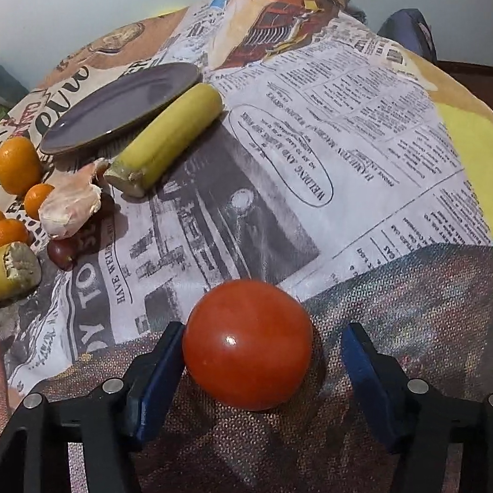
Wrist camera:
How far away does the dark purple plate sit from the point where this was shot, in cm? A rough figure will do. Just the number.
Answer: 28
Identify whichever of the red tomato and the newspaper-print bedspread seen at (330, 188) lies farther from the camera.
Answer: newspaper-print bedspread
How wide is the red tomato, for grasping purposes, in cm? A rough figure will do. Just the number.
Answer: 4
